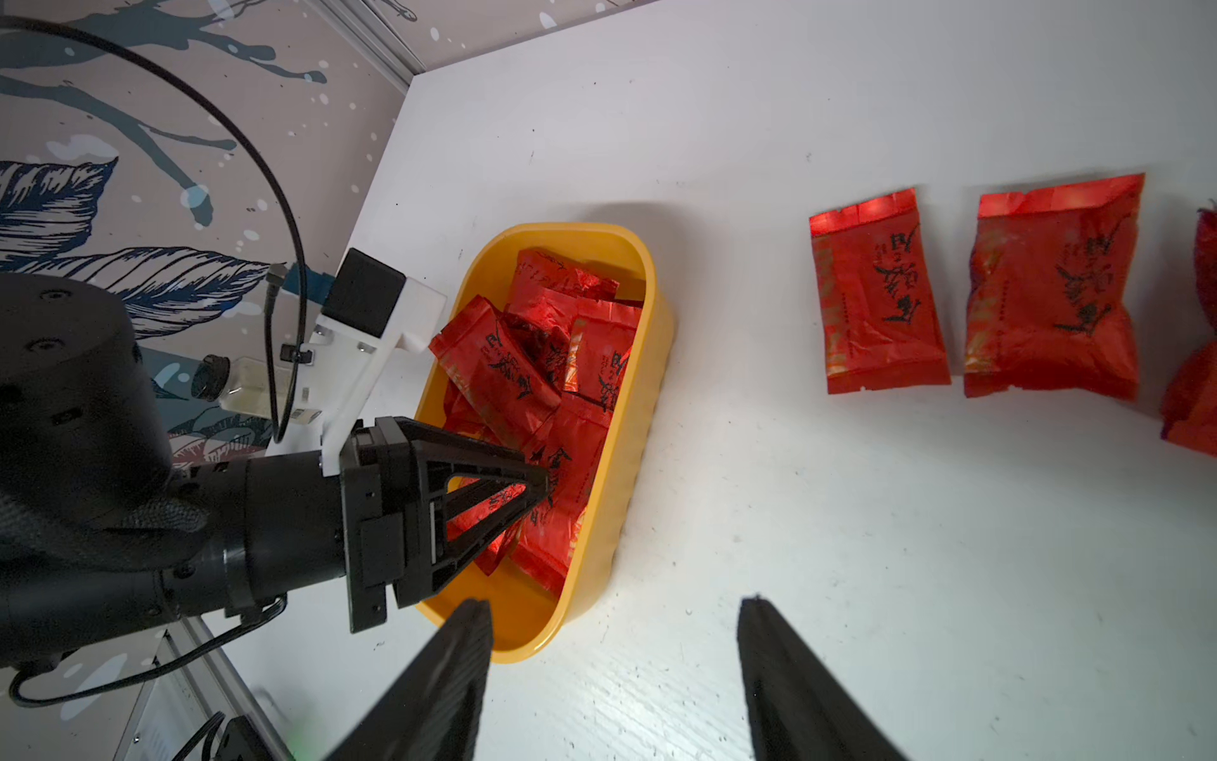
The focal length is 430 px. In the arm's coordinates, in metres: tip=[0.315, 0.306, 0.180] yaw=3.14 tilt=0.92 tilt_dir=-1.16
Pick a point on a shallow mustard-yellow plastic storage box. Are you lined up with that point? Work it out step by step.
Shallow mustard-yellow plastic storage box: at (530, 616)
Going straight down, the gripper lands at: (753, 577)
Gap right in the picture ≈ -0.130 m
Gap up in the picture ≈ -0.024 m
Picture right, in the arm's axes = (cos(yaw), sin(yaw)) = (cos(3.14), sin(3.14)) = (-1.000, 0.002)
Picture up, in the arm's axes = (-sin(yaw), cos(yaw)) = (-0.002, -1.000)
Move = gap right * picture right + gap up * picture up = -0.130 * (-1.000, 0.002) + (-0.024) * (-0.002, -1.000) = (0.130, 0.024) m
New position = tip + move = (0.315, 0.306) + (0.130, 0.024) = (0.445, 0.330) m
Length of the move = sqrt(0.130^2 + 0.024^2) = 0.132 m
Lined up (within 0.02 m)? 0.132 >= 0.02, so no
